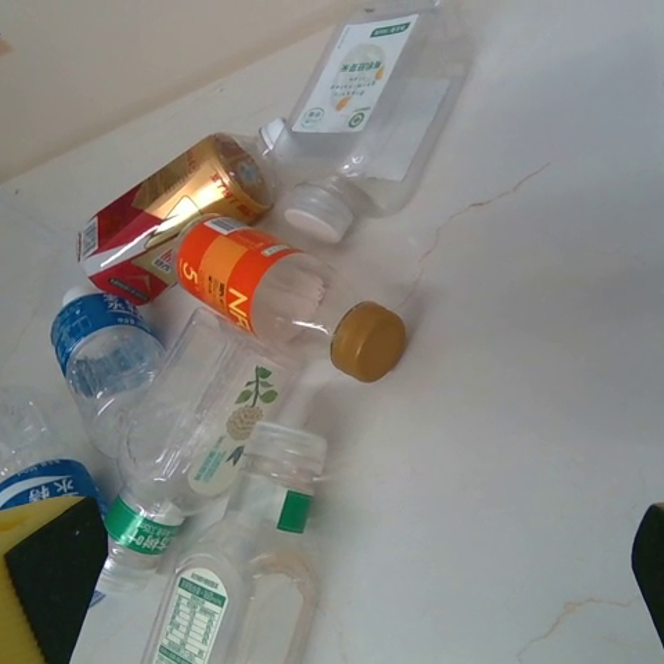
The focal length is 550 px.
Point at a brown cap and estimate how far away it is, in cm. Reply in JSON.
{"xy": [371, 332], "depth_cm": 26.9}
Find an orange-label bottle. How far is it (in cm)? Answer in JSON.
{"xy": [223, 259], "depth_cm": 31.5}
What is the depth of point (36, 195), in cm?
64.0
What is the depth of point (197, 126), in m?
0.51
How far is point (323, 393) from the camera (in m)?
0.32
